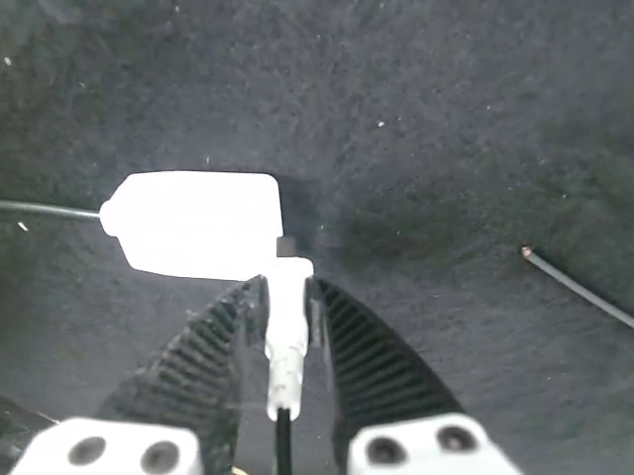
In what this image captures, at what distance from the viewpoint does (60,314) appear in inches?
7.49

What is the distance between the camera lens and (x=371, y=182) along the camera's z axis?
13.5 cm

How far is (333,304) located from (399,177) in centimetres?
4.3

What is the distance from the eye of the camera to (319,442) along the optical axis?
8.97 inches

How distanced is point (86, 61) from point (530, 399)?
20.3 cm

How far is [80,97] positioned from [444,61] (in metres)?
0.101

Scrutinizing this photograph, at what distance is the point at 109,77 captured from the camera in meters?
0.126

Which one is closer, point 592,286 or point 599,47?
point 599,47

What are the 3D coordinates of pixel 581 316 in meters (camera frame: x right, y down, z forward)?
(0.094, 0.030, 0.157)

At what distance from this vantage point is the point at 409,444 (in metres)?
0.075

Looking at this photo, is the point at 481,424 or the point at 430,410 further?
the point at 481,424

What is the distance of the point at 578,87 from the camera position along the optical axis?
0.369 ft

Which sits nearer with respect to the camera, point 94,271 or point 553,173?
point 553,173

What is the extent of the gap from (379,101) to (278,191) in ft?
0.137

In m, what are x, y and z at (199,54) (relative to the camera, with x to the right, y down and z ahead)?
(-0.029, -0.046, 0.119)

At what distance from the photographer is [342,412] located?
0.085m

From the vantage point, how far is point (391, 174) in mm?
133
